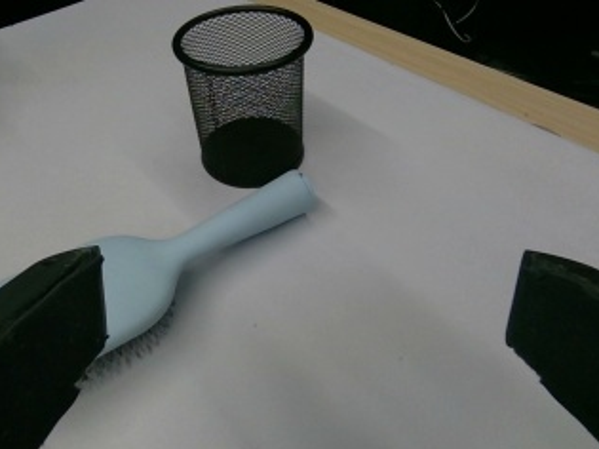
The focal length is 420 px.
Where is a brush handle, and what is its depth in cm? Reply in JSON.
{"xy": [286, 198], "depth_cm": 27.2}
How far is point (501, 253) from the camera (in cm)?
26.0
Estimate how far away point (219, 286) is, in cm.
26.0
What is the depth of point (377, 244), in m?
0.272
